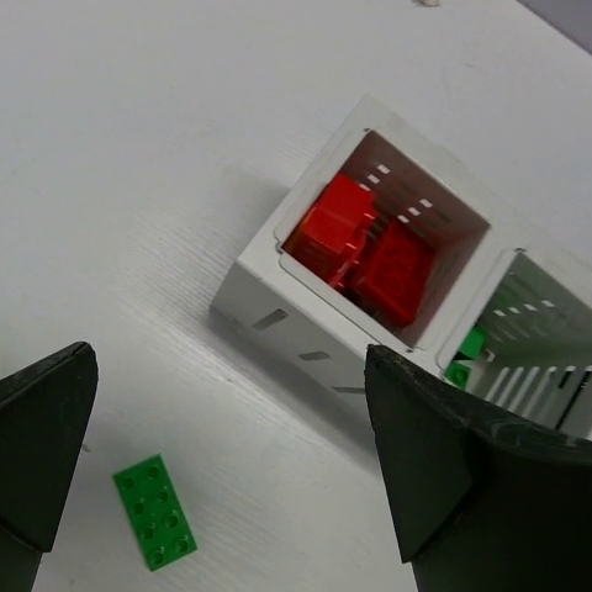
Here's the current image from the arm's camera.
Input: A puck slides from the small square green lego at x=475, y=348 horizontally toward the left border of the image. Will it go over the image's central vertical line?
Output: yes
Input: If you cut out the small green studded plastic brick at x=160, y=527 and the small square green lego at x=475, y=348 and pasted them in a row keeping their left-to-right order, which would be leftmost, the small green studded plastic brick at x=160, y=527 or the small square green lego at x=475, y=348?
Output: the small green studded plastic brick
Input: Would the small green studded plastic brick at x=160, y=527 have a bigger row number than the small square green lego at x=475, y=348 in an image array where row 0 is the top?
Output: yes
Input: Which side of the white box at x=564, y=332 do I nudge, right or left, so it ends up farther from the middle of the image?
Output: left
